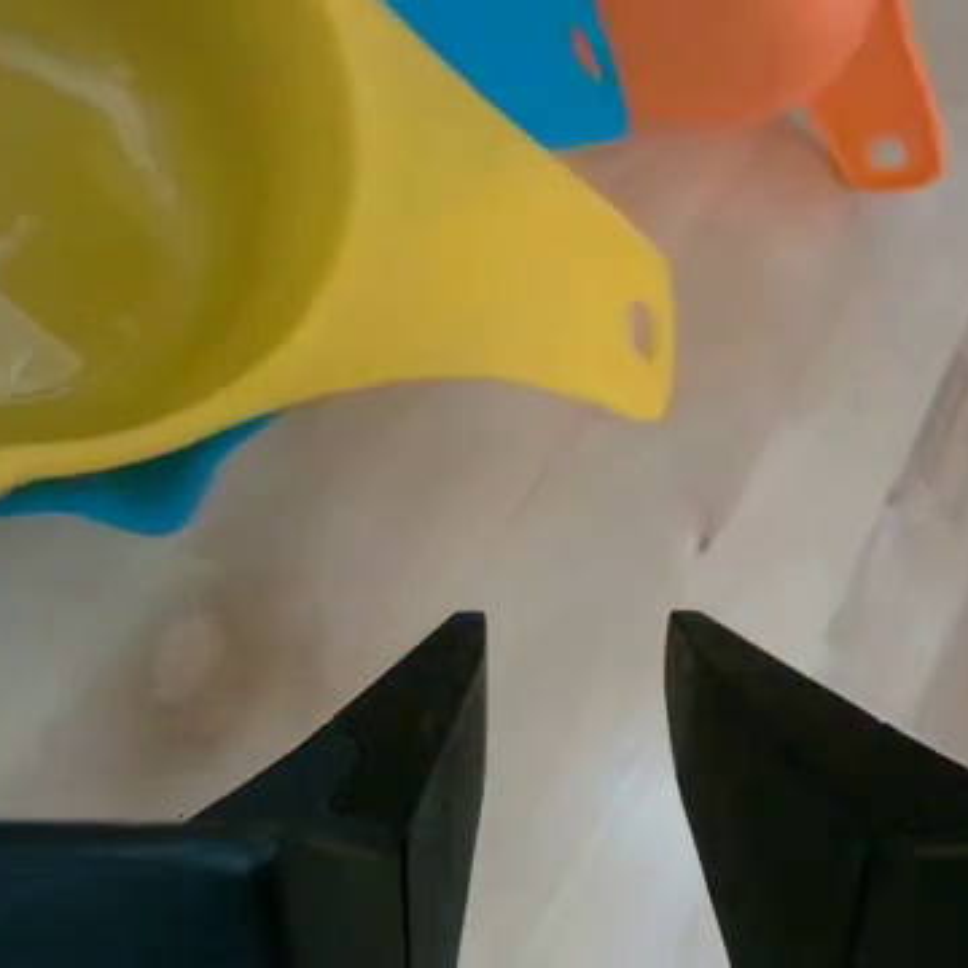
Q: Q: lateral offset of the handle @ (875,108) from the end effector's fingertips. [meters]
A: 0.085 m right.
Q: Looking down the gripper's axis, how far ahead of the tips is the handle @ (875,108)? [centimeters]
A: 14.0 cm.
